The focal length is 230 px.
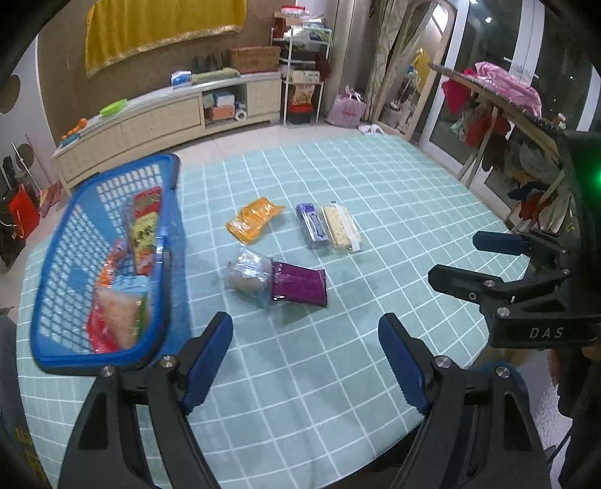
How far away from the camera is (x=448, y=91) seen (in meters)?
0.562

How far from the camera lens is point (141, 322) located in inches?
6.23

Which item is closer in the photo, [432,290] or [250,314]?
[250,314]

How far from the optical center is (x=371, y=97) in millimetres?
1595

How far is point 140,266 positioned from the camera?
9.72 inches

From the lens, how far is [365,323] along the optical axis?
0.265 m

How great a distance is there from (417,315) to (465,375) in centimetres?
24.0

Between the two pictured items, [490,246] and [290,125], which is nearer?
[490,246]

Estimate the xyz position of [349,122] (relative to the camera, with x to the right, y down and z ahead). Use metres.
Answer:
(0.366, -1.047, 1.621)

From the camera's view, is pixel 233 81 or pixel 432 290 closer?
pixel 432 290

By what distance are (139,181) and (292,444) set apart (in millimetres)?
367

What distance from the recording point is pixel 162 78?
41.31 inches

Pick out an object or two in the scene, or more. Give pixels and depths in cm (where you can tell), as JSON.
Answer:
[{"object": "magenta pack", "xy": [299, 284], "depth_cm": 26.8}, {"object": "clothes rack", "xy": [500, 102]}, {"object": "blue-purple bar", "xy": [312, 226], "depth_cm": 32.7}, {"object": "clear bag", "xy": [248, 277]}, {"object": "orange pack", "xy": [254, 220], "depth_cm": 34.0}, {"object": "pale cracker pack", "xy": [342, 228], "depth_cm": 33.7}]

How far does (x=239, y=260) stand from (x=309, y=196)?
184 mm

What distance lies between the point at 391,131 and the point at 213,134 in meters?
1.457

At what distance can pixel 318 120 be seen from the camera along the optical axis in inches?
66.05

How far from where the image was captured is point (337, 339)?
9.87 inches

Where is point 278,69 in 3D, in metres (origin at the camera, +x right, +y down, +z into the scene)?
(-0.186, -1.313, 1.262)
